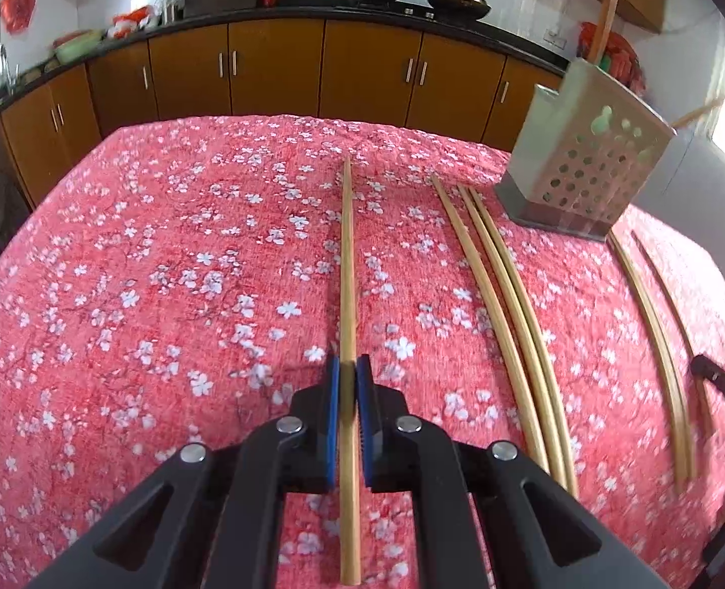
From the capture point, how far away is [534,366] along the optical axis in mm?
140

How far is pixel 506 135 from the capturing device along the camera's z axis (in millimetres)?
1232

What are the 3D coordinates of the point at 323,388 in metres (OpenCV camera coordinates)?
(-0.012, 0.030, 0.097)

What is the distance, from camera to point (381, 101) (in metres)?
1.122

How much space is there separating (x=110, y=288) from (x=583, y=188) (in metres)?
0.339

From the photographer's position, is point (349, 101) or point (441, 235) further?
point (349, 101)

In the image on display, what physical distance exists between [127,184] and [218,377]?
201 mm

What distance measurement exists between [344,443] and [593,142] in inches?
9.67

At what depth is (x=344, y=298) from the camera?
0.150m

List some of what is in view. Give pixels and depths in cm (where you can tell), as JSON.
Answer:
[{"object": "perforated beige utensil holder", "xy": [589, 161], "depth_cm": 17.2}, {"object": "red floral tablecloth", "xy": [145, 288], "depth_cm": 13.9}, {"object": "long wooden chopstick", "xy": [347, 262], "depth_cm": 16.6}, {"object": "counter", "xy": [297, 12]}]

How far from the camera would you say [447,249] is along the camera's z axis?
0.627 feet

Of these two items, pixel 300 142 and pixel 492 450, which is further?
pixel 300 142

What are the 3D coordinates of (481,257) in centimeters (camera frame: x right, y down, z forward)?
(7.8, -2.4, 19.3)

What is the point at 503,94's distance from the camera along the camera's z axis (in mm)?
1063

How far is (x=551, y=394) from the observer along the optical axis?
0.431ft

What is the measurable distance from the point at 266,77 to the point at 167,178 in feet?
3.712

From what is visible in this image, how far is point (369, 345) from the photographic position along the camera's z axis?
14.2cm
